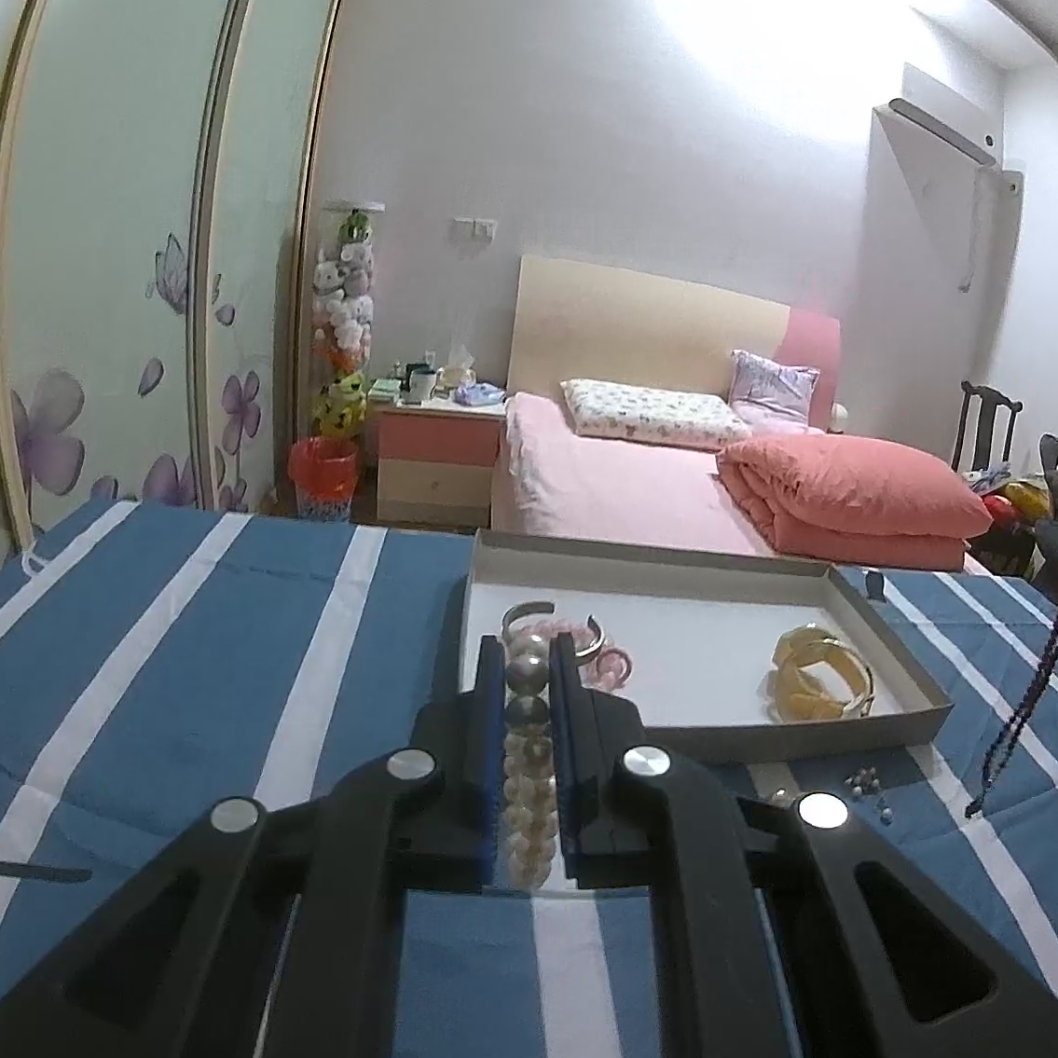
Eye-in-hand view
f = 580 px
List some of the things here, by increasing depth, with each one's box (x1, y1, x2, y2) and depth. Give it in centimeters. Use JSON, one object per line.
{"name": "yellow bracelet", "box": [769, 625, 874, 721], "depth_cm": 32.6}
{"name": "white tray", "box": [460, 531, 952, 763], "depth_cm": 41.4}
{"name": "pink folded quilt", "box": [718, 435, 991, 570], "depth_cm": 120.9}
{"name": "red trash bin", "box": [287, 437, 359, 521], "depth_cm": 190.0}
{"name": "white patterned pillow", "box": [561, 378, 752, 451], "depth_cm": 190.9}
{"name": "black wooden chair", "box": [952, 380, 1024, 471], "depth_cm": 200.4}
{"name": "wooden nightstand", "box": [370, 399, 506, 528], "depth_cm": 202.8}
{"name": "white patterned pillow", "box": [729, 350, 819, 426], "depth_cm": 218.5}

